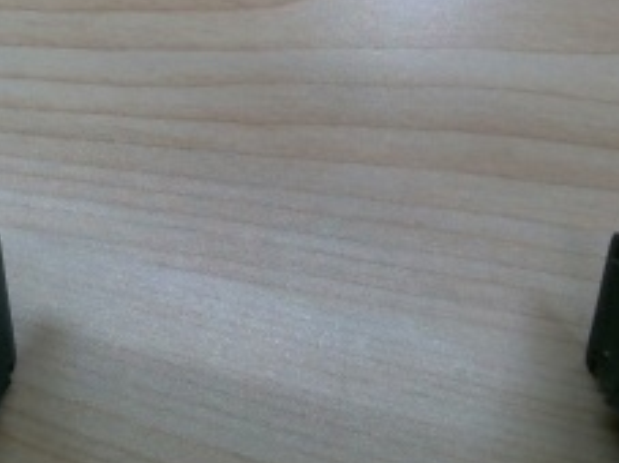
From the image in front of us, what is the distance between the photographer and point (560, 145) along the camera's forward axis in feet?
0.39

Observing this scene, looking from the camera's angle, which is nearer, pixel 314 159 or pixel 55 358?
pixel 55 358

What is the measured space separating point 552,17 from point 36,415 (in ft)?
0.43

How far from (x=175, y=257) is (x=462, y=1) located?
86 mm

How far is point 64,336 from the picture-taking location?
0.310 feet

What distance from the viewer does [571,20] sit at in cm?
13.5

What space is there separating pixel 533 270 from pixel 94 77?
9.2cm

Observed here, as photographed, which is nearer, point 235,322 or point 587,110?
point 235,322

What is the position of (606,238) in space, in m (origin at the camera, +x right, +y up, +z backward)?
(0.053, -0.001, -0.112)

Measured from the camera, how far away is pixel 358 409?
0.09 m

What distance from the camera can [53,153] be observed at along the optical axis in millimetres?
109

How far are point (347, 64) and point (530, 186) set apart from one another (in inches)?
1.71

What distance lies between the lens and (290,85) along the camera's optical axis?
120mm

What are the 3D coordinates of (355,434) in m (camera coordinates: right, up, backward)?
(0.007, -0.031, -0.093)

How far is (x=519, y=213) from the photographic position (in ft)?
0.37

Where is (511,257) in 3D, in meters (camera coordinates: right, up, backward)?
(0.035, -0.004, -0.108)

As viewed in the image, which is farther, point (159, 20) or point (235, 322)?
point (159, 20)

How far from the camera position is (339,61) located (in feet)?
0.41

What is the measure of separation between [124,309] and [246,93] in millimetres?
50

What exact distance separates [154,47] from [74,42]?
17mm

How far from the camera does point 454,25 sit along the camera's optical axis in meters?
0.13
